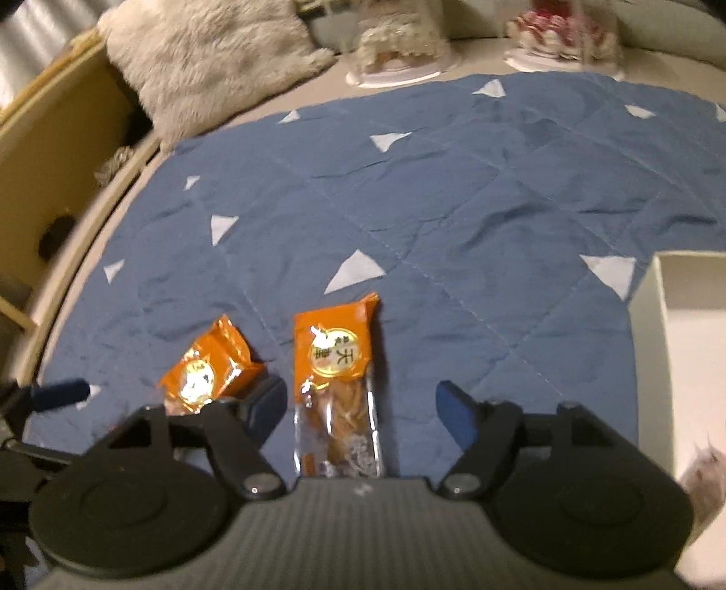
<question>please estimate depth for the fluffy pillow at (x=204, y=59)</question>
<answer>40.9 cm</answer>
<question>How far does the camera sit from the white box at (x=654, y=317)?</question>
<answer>11.7 cm</answer>
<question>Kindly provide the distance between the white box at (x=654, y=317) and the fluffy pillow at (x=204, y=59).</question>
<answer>66.1 cm</answer>
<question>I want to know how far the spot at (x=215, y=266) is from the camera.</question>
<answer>29.5 cm</answer>
